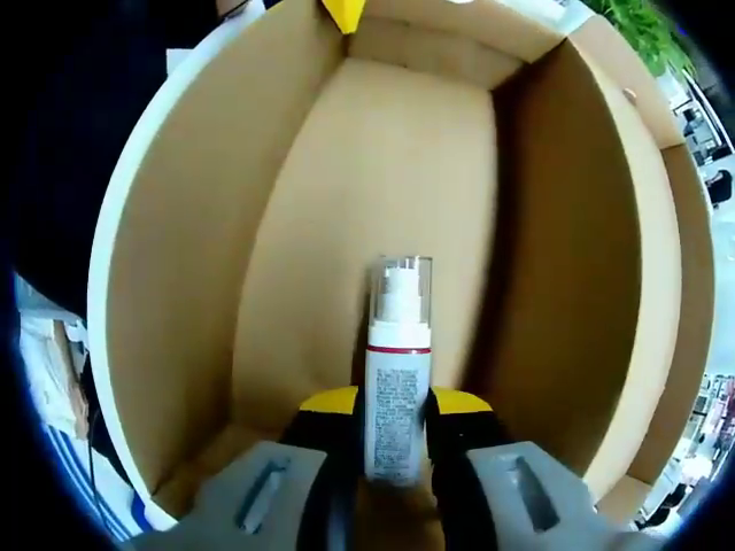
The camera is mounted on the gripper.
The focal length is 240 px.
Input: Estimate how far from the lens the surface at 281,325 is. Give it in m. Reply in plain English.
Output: That's 0.126 meters.
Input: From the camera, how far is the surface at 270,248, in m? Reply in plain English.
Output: Looks like 0.128 meters.
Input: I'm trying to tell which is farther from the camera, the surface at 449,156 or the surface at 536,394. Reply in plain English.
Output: The surface at 449,156, it's more distant.
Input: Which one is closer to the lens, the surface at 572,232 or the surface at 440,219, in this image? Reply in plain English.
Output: The closer one is the surface at 572,232.
